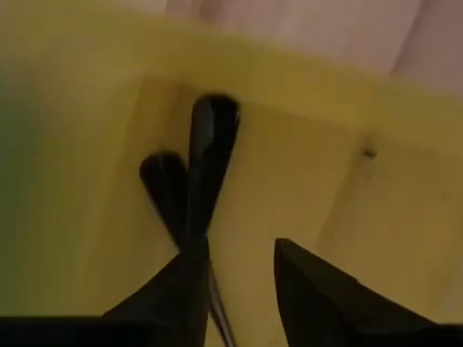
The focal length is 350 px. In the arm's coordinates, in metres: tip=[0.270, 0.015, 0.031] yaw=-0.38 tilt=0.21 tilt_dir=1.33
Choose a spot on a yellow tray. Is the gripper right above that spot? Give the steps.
Yellow tray: at (384, 171)
Where the gripper would land: (245, 225)
Offset right in the picture ≈ 0.060 m
Offset up in the picture ≈ 0.024 m
Picture right, in the arm's axes = (cos(yaw), sin(yaw)) = (cos(-0.38), sin(-0.38)) = (0.929, -0.371)
Picture up, in the arm's axes = (-sin(yaw), cos(yaw)) = (0.371, 0.929)
Move = offset right × picture right + offset up × picture up = 0.060 × (0.929, -0.371) + 0.024 × (0.371, 0.929) = (0.065, 0.000) m
New position = tip + move = (0.270, 0.015) + (0.065, 0.000) = (0.335, 0.015) m
Distance to move = √(0.065² + 0.000²) = 0.065 m
Lined up (within 0.02 m)? 0.065 ≥ 0.02, so no
